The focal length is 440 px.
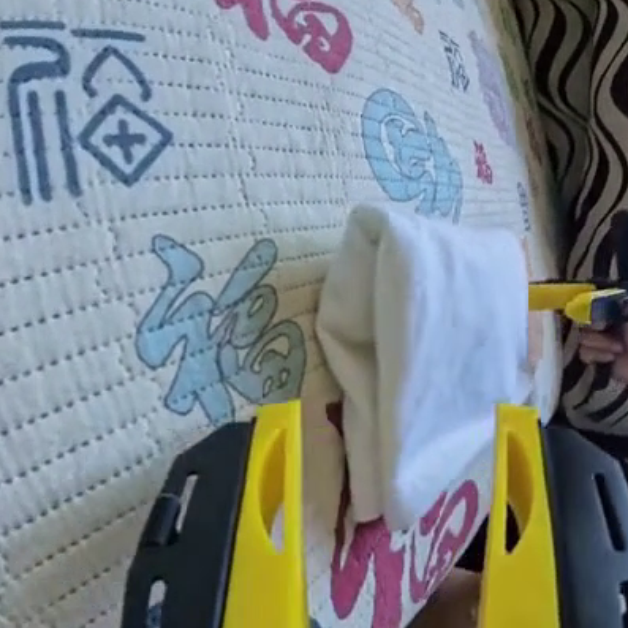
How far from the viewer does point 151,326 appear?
148mm

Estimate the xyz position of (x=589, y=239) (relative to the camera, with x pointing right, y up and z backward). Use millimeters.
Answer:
(445, 139, -640)

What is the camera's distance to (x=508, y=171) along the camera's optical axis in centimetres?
49.2

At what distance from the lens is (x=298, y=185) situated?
0.690 feet

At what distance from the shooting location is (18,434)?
110 millimetres

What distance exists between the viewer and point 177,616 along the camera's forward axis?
64 mm

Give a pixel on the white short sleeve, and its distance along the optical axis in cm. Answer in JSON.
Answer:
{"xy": [421, 356], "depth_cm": 18.6}

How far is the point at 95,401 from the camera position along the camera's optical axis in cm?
12.9

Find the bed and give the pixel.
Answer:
[24,141]

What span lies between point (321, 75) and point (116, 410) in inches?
7.82

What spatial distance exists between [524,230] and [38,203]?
1.736 ft

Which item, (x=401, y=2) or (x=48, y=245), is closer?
(x=48, y=245)

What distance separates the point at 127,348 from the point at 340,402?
111mm

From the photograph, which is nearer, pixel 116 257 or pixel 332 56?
pixel 116 257

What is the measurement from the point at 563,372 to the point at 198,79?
67.7 centimetres

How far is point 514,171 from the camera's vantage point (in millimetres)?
519

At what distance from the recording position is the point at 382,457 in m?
0.19

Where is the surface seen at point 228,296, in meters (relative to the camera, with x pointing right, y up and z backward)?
(-0.033, 0.007, -0.173)

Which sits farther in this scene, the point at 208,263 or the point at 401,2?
the point at 401,2
